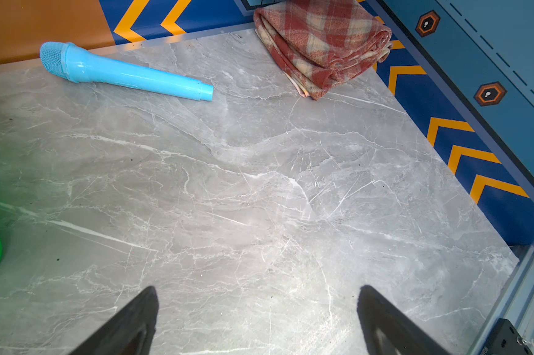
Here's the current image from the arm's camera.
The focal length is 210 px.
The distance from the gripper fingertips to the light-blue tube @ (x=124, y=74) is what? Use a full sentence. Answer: From the end effector fingertips to the light-blue tube @ (x=124, y=74) it is 35.8cm.
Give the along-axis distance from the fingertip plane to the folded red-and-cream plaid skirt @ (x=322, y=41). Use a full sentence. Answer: Ignoring sideways offset, the folded red-and-cream plaid skirt @ (x=322, y=41) is ahead of the fingertips along the tool axis by 40.9cm.
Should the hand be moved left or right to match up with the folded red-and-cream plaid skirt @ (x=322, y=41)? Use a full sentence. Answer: From the hand's current position, the folded red-and-cream plaid skirt @ (x=322, y=41) is to the right.
